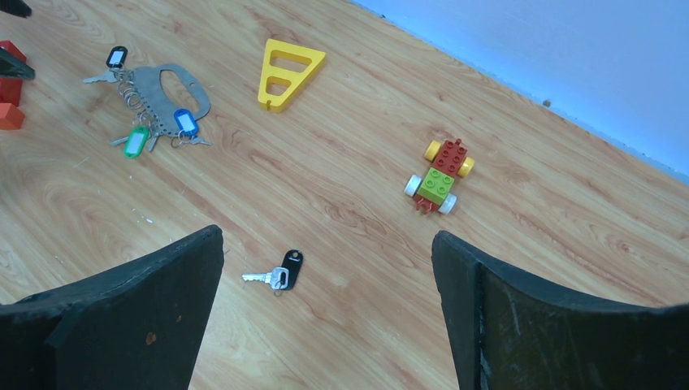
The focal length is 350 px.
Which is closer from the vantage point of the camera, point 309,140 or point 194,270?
point 194,270

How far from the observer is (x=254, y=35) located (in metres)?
0.572

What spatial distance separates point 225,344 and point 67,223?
245mm

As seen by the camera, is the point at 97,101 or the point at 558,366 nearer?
the point at 558,366

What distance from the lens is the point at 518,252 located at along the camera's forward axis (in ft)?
1.425

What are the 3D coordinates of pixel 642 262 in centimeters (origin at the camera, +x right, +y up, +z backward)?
(38.3, -8.8, -43.9)

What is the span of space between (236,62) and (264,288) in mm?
353

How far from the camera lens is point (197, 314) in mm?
120

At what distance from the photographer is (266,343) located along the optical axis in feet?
1.217

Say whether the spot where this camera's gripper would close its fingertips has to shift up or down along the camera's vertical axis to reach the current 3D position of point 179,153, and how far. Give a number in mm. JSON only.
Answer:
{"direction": "up", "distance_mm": 71}

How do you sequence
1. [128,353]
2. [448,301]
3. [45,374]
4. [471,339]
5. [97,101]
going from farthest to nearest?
[97,101] → [448,301] → [471,339] → [128,353] → [45,374]

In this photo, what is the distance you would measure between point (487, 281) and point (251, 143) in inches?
16.98

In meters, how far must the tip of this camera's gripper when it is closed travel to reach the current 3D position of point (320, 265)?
0.272

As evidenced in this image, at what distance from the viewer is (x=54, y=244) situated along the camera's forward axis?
403 mm

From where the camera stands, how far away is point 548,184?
0.481 meters

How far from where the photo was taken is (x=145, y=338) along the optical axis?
0.289 ft

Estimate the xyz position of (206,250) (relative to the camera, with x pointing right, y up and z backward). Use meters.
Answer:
(-0.050, -0.021, -0.129)

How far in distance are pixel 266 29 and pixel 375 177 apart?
1.060 ft

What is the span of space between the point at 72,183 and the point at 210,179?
0.172m

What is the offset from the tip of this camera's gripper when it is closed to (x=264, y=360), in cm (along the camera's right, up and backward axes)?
(-7.4, -15.7, -21.4)

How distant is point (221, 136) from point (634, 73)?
561mm

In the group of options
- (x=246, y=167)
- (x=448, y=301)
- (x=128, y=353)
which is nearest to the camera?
(x=128, y=353)

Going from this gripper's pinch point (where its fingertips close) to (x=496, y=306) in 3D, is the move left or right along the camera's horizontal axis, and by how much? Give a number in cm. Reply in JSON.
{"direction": "right", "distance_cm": 4.4}

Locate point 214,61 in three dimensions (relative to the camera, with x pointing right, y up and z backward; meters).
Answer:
(-0.198, 0.205, -0.541)

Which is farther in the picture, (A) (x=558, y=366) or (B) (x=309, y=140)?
(B) (x=309, y=140)

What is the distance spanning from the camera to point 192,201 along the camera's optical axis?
437 millimetres

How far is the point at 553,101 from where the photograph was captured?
1.812ft
